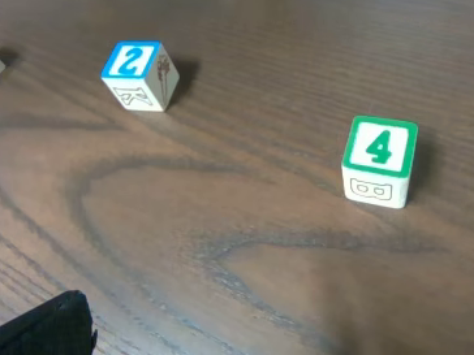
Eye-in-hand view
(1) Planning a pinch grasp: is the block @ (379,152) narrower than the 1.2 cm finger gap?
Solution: No
